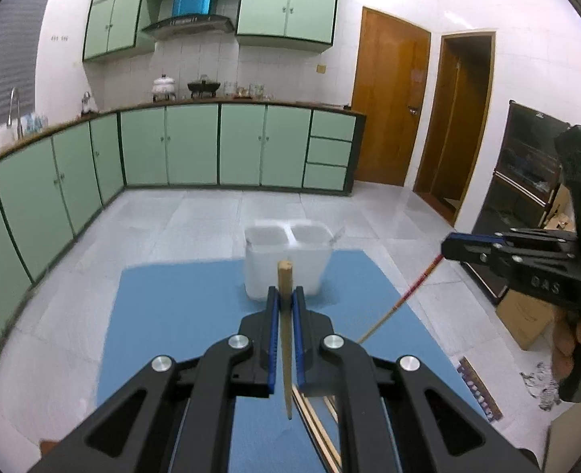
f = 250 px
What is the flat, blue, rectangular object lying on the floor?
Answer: A blue mat
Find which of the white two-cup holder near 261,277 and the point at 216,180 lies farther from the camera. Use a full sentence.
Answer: Out of the white two-cup holder near 261,277 and the point at 216,180, the one further from the camera is the point at 216,180.
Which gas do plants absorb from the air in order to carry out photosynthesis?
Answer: Carbon dioxide
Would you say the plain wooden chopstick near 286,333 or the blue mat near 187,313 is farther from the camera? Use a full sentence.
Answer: Between the plain wooden chopstick near 286,333 and the blue mat near 187,313, the one lying at greater depth is the blue mat.
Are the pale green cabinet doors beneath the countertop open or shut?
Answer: The pale green cabinet doors are shut.
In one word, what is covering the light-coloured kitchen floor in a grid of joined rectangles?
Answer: Tiles
